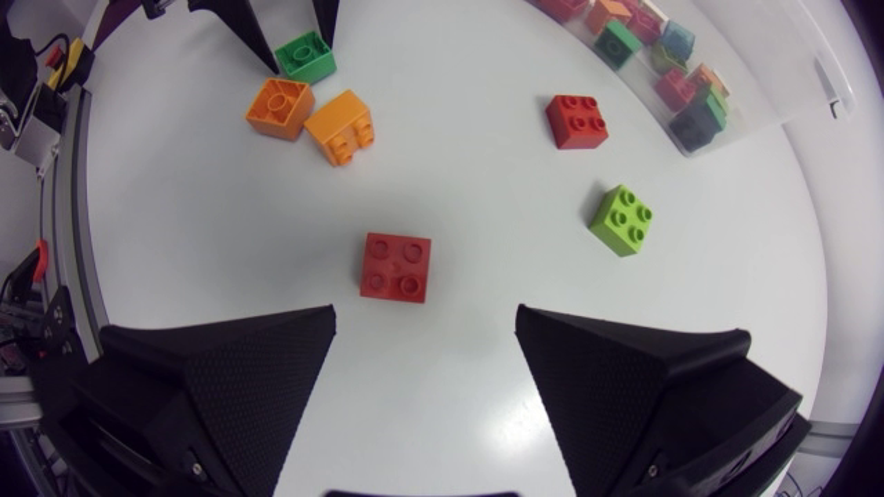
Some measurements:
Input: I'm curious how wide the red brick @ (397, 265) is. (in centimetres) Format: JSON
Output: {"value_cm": 3.2}
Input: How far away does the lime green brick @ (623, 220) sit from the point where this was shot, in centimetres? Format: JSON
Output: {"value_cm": 16.0}
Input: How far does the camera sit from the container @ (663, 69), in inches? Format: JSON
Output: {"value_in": 6.4}
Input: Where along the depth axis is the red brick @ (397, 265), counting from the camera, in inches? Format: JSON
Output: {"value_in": 5.8}
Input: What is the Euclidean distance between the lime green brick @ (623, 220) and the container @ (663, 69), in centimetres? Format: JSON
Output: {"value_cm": 13.0}
